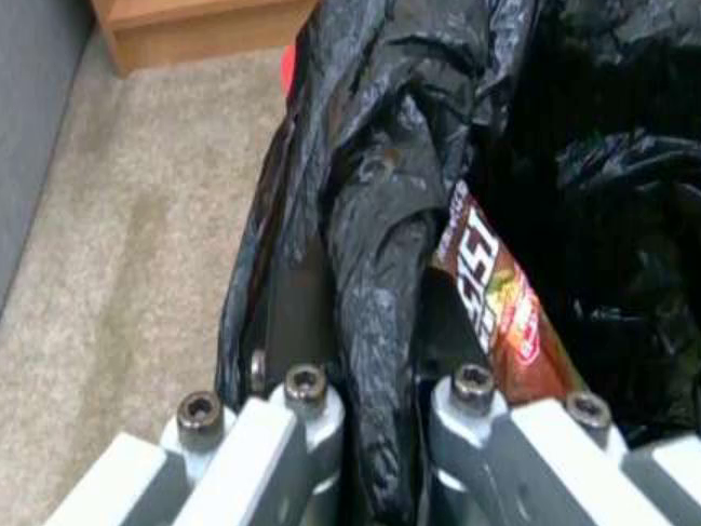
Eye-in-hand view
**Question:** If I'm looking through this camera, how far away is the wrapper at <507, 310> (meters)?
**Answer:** Approximately 0.172 meters.

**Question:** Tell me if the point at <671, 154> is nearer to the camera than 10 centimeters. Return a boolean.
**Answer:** False

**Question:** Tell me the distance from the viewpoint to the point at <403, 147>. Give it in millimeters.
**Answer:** Approximately 116 millimeters.

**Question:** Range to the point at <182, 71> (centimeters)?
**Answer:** Approximately 72.4 centimeters.

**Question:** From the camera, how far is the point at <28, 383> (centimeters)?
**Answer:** Approximately 48.4 centimeters.

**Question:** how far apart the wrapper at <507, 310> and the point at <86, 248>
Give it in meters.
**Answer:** Approximately 0.524 meters.

